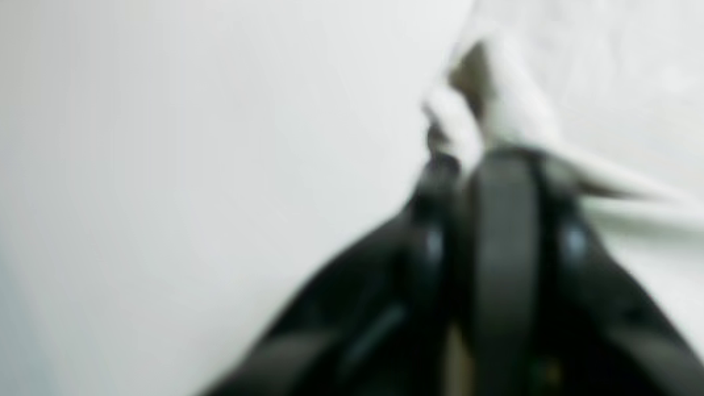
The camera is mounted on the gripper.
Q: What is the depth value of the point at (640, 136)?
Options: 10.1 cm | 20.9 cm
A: 20.9 cm
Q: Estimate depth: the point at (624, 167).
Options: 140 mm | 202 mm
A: 202 mm
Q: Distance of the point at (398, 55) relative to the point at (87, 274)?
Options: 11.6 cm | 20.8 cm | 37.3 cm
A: 11.6 cm
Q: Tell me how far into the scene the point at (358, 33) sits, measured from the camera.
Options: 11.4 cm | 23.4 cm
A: 23.4 cm
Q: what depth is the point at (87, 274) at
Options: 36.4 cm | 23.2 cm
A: 23.2 cm
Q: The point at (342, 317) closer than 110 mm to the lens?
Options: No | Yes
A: Yes
